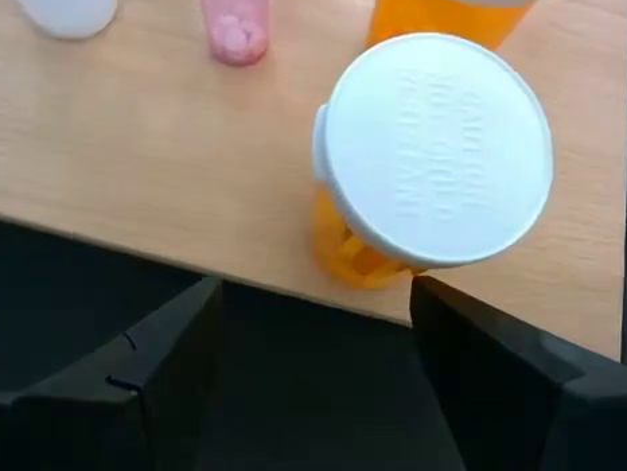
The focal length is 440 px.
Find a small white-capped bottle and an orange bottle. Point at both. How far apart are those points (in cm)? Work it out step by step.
Small white-capped bottle: at (70, 11), depth ≈ 15.2 cm
Orange bottle: at (471, 12), depth ≈ 10.1 cm
Difference in the image plane ≈ 12.1 cm
Depth difference = 15.2 - 10.1 = 5.1 cm
Distance = √(difference in the image plane² + depth difference²) = √(12.1² + 5.1²) = 13.1 cm
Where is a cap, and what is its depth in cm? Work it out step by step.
Pixel: (432, 143)
Edge pixels: (371, 48), (499, 250)
Size in pixels = √((499 - 371)² + (250 - 48)²) = 239 px
Physical size ≈ 4.6 cm
Depth = focal length × physical size / size in pixels = 440 × 4.6 / 239 = 8.5 cm
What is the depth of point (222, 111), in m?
0.16
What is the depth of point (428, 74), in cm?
8.7
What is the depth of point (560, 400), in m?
0.06
